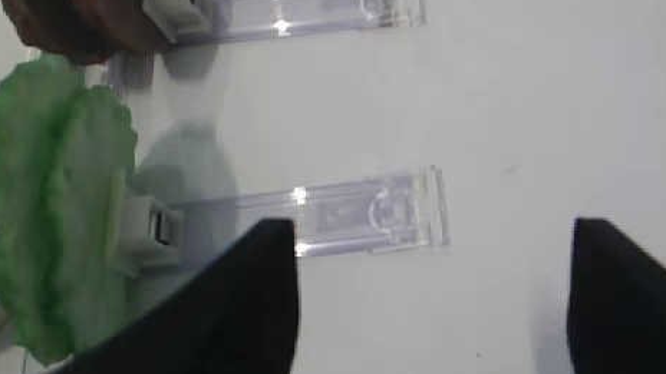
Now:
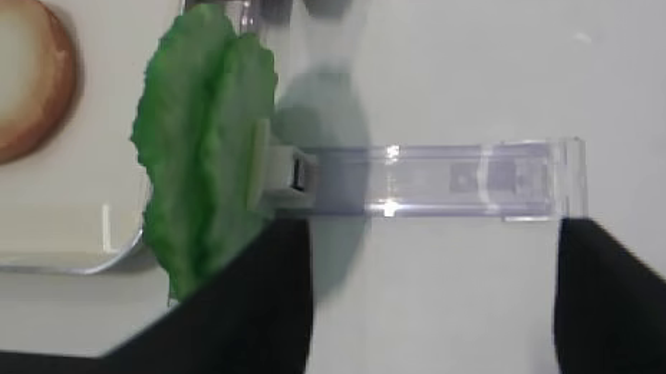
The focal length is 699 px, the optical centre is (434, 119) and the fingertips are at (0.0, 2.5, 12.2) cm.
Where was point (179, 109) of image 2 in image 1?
[21, 148]
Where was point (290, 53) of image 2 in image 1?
[152, 115]
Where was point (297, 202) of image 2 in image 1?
[163, 259]
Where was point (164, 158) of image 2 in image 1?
[3, 192]
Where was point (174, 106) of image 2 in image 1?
[15, 144]
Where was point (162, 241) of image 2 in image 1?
[3, 278]
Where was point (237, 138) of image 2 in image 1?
[89, 186]
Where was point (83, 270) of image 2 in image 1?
out of view
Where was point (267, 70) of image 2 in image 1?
[123, 125]
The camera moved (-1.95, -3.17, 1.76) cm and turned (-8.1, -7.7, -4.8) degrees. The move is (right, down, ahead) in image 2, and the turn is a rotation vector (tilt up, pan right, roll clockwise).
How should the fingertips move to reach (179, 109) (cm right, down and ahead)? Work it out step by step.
Same point in image 1: (21, 148)
Lens distortion: small
Without the rotation = (21, 148) rotated by (8.1, 7.7, 4.8) degrees = (140, 21)
Shift in y = 21 - 109 = -88 px
Pixels from centre = 21 - 119 = -98 px
Depth = (focal length × move down - pixels from centre × move ahead) / shift = (699 × (-3.17) - (-98) × 1.76) / (-88) = (-2215.83 - (-172.48)) / (-88) = -2043.35 / (-88) = 23.2 cm
Right of the camera = (x - centre x) × depth / focal length = (179 - 434) × 23.2 / 699 = -8.5 cm
Down from the camera = (y - centre y) × depth / focal length = (109 - 119) × 23.2 / 699 = -0.3 cm
From the fingertips = (right, down, depth) - fingertips = (-8.5, -0.3, 23.2) - (0.0, 2.5, 12.2) = (-8.5, -2.8, 11.0) cm
If I closed now, would that point be between the fingertips? no
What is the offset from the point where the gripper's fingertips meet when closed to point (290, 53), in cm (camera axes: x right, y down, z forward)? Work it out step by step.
Same point in image 1: (152, 115)
Lens distortion: small
Without the rotation = (152, 115) rotated by (8.1, 7.7, 4.8) degrees = (259, -1)
Shift in y = -1 - 53 = -54 px
Pixels from centre = -1 - 119 = -120 px
Depth = (focal length × move down - pixels from centre × move ahead) / shift = (699 × (-3.17) - (-120) × 1.76) / (-54) = (-2215.83 - (-211.2)) / (-54) = -2004.63 / (-54) = 37.1 cm
Right of the camera = (x - centre x) × depth / focal length = (290 - 434) × 37.1 / 699 = -7.6 cm
Down from the camera = (y - centre y) × depth / focal length = (53 - 119) × 37.1 / 699 = -3.5 cm
From the fingertips = (right, down, depth) - fingertips = (-7.6, -3.5, 37.1) - (0.0, 2.5, 12.2) = (-7.6, -6.0, 24.9) cm
If I closed now, would that point be between the fingertips? no
